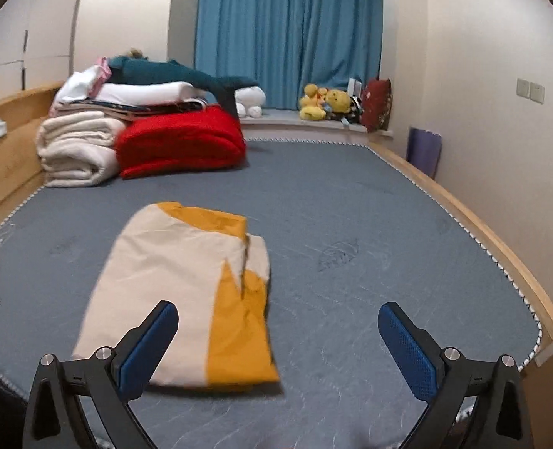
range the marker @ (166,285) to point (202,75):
Marker not found
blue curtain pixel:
(288,37)
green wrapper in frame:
NO
